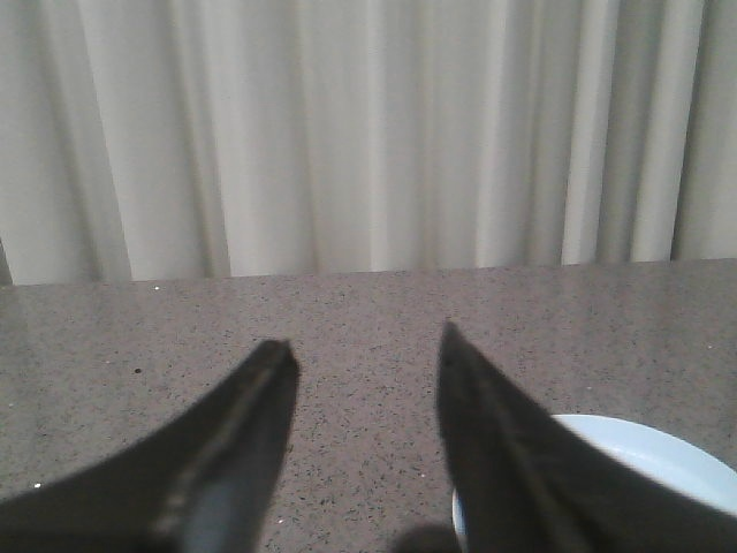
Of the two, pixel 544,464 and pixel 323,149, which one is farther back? pixel 323,149
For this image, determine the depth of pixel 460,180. approx. 68 cm
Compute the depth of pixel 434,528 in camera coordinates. approx. 35 cm
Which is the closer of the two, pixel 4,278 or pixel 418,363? pixel 418,363
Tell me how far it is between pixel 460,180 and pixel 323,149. approx. 17 cm
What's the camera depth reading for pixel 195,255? approx. 74 cm
